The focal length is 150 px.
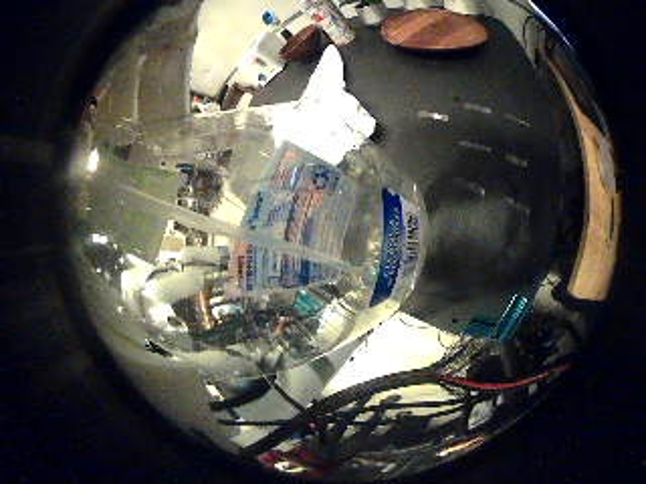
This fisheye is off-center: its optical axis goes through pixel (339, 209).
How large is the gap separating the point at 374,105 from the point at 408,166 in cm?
14.7

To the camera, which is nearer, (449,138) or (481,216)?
(481,216)

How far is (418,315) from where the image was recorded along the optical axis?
7.40 inches

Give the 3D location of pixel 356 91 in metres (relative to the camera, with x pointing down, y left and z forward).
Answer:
(-0.254, -0.024, 0.290)

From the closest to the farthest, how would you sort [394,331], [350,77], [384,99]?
[384,99] < [350,77] < [394,331]

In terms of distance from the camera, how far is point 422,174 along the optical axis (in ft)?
0.70

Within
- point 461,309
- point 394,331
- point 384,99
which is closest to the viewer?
point 461,309

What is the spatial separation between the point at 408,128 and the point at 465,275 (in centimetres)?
24.7

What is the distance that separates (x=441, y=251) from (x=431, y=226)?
0.04 m

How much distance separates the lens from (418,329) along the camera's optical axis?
85.4 cm

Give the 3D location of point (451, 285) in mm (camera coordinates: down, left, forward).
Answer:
(116, -152, 174)

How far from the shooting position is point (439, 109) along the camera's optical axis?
0.20 m

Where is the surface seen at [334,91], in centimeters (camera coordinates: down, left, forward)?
(-22.4, 2.3, 25.6)

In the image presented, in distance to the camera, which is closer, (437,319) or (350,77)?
(437,319)

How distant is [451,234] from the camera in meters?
0.18

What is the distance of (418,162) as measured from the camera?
0.22 meters

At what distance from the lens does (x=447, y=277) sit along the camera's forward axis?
7.04 inches

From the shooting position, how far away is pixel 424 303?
18.8cm

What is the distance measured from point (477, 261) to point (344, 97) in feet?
1.12

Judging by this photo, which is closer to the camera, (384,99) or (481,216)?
(481,216)

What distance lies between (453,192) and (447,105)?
0.15 meters

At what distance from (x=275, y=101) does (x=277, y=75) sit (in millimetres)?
210

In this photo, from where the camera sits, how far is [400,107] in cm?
23.7
